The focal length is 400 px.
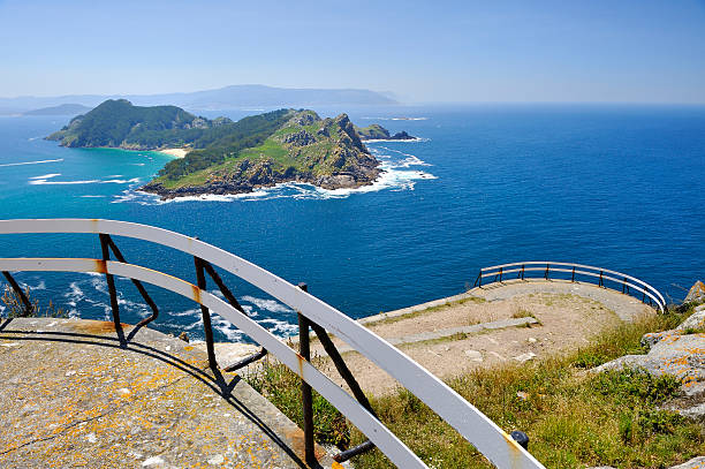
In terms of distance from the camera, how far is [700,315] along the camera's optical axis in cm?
880

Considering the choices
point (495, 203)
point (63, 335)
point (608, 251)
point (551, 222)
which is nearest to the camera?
point (63, 335)

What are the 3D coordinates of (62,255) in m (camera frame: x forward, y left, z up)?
(54.81, 39.50, -2.83)

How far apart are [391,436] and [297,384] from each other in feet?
8.82

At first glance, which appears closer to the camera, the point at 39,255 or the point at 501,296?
the point at 501,296

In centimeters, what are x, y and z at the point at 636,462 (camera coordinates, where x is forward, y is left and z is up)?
(457, -323, -259)

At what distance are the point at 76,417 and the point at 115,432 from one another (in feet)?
1.65

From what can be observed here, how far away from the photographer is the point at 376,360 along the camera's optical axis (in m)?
2.10

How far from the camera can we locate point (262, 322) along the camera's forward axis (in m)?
38.1

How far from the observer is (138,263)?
52.8 metres

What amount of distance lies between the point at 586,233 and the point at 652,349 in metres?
59.6

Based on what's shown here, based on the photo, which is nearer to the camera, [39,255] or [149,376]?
[149,376]

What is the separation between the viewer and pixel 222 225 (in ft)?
238

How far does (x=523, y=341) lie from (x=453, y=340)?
2.16 meters

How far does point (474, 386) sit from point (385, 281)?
38890 millimetres

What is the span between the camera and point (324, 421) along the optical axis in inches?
160

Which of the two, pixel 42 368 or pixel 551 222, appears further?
pixel 551 222

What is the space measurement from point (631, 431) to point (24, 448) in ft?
21.6

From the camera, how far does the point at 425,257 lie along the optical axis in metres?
52.4

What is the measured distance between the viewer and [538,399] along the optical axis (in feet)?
21.5

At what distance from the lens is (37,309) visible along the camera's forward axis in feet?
22.9

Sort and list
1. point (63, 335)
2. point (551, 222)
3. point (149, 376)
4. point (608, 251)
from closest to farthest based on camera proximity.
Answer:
point (149, 376), point (63, 335), point (608, 251), point (551, 222)

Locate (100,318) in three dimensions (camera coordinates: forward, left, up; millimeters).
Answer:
(38188, 23908, -7987)
